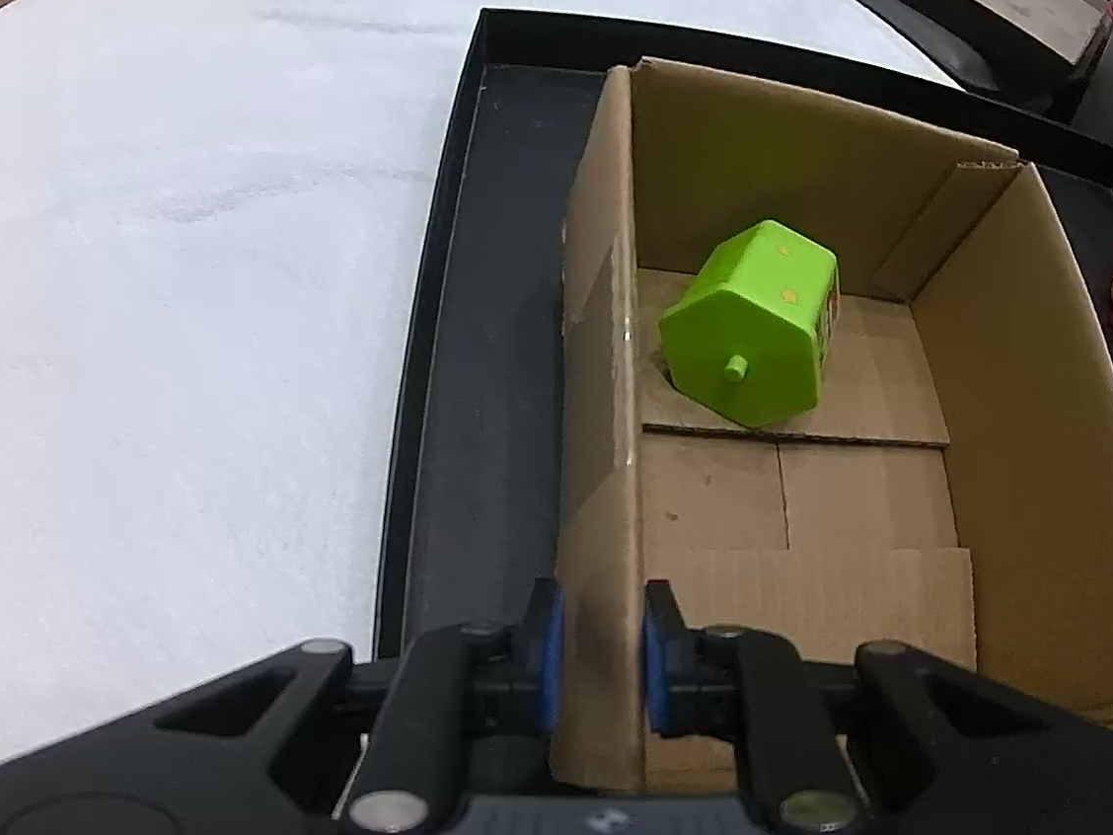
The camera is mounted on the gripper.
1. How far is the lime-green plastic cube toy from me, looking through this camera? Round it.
about 22 centimeters
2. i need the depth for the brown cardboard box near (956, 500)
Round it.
about 25 centimeters
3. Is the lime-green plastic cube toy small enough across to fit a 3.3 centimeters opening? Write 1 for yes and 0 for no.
0
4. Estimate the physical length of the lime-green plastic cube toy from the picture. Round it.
about 6 centimeters
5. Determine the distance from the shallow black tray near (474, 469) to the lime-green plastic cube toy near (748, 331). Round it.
about 10 centimeters
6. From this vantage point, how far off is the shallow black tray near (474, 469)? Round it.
about 24 centimeters
